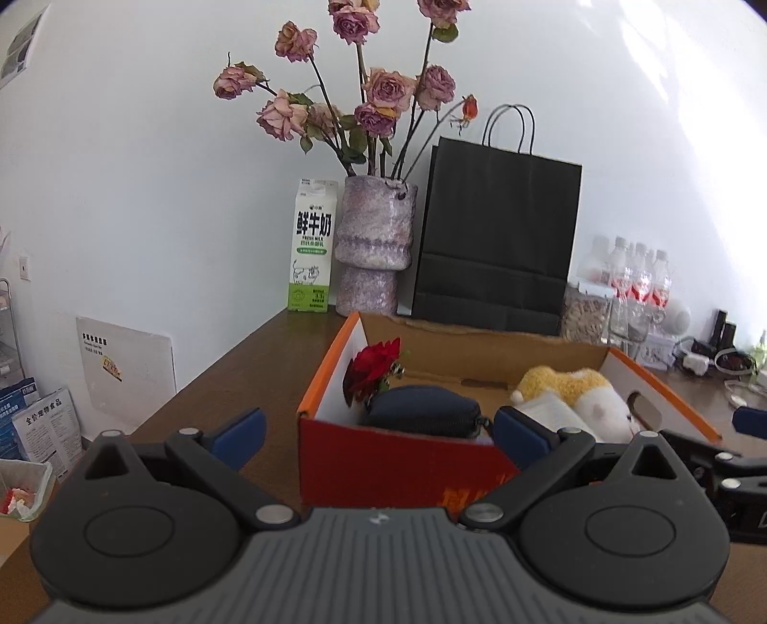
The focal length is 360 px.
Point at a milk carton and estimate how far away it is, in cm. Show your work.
Position in the image: (310, 245)
Edges: (291, 244), (332, 247)
Size in pixels = sqrt((332 - 291)^2 + (247 - 244)^2) = 41 px
Real size: about 7.1 cm
Depth = focal length * real size / size in pixels = 360 * 7.1 / 41 = 62.3 cm
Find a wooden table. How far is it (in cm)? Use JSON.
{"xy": [269, 355], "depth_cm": 43.8}
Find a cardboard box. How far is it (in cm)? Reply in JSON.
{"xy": [384, 468], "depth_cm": 18.9}
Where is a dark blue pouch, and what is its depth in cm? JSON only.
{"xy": [422, 411], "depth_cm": 19.9}
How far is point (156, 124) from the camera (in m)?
0.653
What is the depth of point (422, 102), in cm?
45.7
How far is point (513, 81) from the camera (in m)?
0.566
